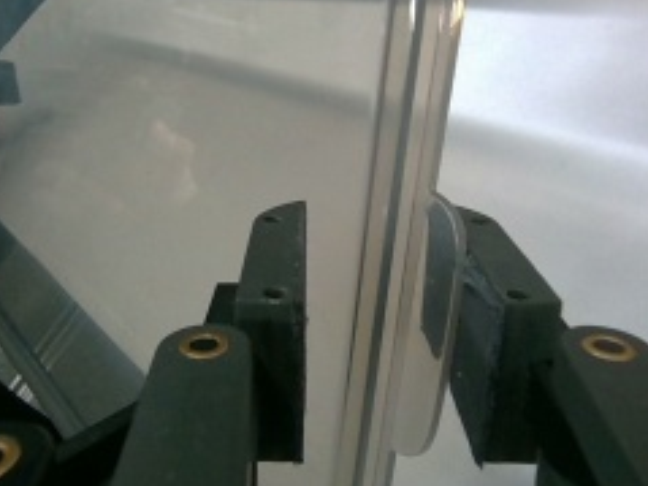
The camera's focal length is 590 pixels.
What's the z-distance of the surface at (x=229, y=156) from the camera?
about 0.228m
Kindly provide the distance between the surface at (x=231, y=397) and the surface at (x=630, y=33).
about 0.154m
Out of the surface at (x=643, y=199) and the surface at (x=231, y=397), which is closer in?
the surface at (x=231, y=397)
